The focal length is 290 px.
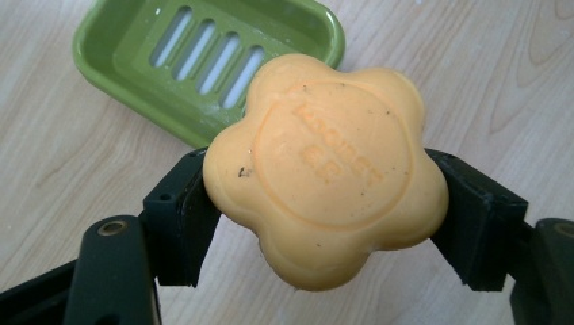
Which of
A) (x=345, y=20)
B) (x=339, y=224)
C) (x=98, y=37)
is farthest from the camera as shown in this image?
(x=345, y=20)

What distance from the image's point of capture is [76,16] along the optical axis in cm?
19.3

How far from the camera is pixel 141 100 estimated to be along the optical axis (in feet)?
0.477

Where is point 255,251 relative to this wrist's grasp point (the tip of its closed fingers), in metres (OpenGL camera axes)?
(-0.029, -0.050, -0.062)

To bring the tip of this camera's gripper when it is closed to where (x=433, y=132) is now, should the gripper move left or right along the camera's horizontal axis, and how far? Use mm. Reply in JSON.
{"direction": "right", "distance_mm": 74}

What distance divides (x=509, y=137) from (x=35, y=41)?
0.302 m

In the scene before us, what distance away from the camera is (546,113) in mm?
164

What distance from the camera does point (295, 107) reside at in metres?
0.065

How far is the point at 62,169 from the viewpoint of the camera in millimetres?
186

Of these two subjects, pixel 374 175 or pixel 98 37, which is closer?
pixel 374 175

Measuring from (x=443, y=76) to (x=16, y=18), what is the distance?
278mm

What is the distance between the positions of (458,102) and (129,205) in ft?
0.678

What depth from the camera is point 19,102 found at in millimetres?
192

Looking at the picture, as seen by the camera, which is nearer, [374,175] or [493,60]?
[374,175]

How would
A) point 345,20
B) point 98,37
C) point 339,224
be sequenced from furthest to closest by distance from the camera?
1. point 345,20
2. point 98,37
3. point 339,224

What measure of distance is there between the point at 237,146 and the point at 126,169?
5.83 inches

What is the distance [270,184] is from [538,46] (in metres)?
0.195

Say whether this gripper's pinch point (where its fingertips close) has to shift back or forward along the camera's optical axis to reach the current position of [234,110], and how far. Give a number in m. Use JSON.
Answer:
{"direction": "forward", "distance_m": 0.055}

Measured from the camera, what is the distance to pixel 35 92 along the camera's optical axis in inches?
7.55

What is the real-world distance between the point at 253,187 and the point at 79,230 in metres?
0.176

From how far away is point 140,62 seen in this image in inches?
6.80

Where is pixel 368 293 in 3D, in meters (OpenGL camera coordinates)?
(0.046, -0.074, -0.166)

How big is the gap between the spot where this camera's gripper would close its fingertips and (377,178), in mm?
51

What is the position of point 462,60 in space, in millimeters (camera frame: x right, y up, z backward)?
(103, 60, -171)

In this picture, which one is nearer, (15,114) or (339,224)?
(339,224)

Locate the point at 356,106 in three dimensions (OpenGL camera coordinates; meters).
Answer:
(0.015, 0.012, -0.063)

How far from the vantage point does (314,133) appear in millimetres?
63
